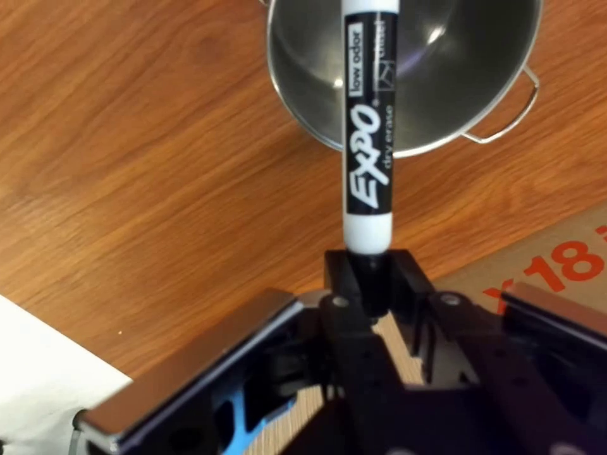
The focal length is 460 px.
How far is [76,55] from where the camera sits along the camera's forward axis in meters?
0.214

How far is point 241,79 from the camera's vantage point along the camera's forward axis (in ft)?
0.746

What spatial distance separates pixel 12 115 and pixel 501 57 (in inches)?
8.90

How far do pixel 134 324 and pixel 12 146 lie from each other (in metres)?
0.143

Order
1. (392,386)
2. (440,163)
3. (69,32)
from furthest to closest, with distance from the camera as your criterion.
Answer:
(440,163) > (69,32) > (392,386)

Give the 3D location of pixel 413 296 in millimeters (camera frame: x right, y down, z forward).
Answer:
(31, 20, 132)

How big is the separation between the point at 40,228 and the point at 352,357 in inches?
9.32

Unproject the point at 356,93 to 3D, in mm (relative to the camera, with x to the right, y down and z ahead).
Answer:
(16, -41, 144)

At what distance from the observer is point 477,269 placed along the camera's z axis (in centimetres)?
31.1

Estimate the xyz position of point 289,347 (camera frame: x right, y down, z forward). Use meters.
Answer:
(-0.003, 0.028, 0.109)

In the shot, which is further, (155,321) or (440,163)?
(155,321)

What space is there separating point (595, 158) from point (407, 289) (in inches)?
8.06

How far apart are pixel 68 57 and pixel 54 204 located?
3.39 inches

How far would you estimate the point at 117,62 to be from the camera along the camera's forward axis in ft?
0.712

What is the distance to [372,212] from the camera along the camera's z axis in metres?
0.156

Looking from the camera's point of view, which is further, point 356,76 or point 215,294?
point 215,294

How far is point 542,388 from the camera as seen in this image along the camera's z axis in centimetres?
9.1

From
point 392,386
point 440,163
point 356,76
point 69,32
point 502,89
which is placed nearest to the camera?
point 392,386

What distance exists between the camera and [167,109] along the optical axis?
0.233 meters

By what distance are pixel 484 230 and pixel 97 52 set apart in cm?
24.2

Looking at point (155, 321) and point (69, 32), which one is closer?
point (69, 32)

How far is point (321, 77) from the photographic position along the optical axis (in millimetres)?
226

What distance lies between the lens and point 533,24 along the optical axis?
0.562 ft
